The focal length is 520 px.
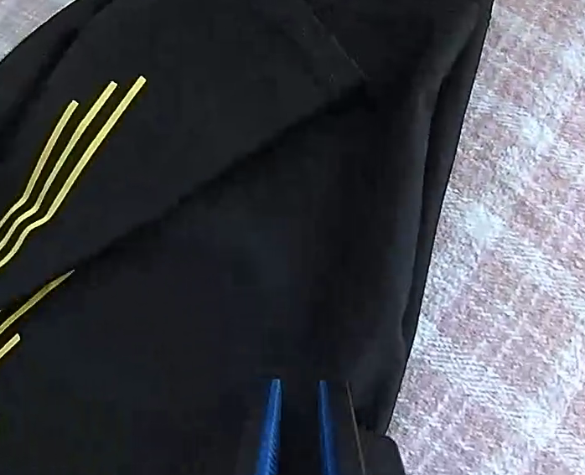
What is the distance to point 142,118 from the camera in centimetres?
16.5

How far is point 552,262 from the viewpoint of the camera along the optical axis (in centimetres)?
14.0

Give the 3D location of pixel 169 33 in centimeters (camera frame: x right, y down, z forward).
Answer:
(-4.4, -7.2, 17.1)

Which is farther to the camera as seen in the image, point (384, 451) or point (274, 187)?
point (274, 187)

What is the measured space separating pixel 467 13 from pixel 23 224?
0.17 meters

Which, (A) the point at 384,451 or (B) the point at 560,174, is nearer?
(A) the point at 384,451

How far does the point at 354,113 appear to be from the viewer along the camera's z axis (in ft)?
0.52

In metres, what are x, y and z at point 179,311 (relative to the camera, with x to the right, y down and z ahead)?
(-0.033, 0.021, 0.149)

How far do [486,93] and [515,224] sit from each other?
0.05 metres

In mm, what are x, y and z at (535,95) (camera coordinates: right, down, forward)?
(81, -48, 156)

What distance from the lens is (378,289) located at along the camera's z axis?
0.445 ft

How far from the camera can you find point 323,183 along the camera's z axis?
0.505 feet

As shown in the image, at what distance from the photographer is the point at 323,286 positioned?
0.14m

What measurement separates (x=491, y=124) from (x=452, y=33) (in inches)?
1.34

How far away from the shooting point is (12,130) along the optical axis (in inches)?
6.97

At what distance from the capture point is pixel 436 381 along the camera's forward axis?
0.443 ft

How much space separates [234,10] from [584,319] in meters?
0.15

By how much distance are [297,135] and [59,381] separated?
108 millimetres

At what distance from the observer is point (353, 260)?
14.2cm

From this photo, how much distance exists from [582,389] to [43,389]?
16.5cm

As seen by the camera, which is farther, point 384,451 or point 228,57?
point 228,57
